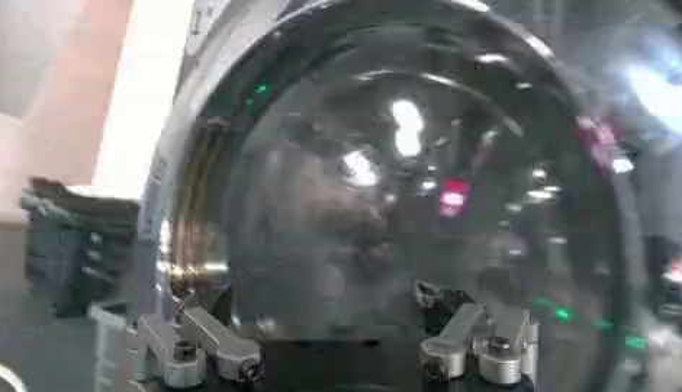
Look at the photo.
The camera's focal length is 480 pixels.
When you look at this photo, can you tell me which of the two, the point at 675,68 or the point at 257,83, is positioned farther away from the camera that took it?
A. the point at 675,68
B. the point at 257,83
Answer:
B.
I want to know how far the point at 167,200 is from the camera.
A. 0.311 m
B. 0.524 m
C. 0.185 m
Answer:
B.
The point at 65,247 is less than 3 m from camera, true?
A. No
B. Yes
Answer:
B.
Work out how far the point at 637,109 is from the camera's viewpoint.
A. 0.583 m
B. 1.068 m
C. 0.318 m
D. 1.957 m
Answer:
C.
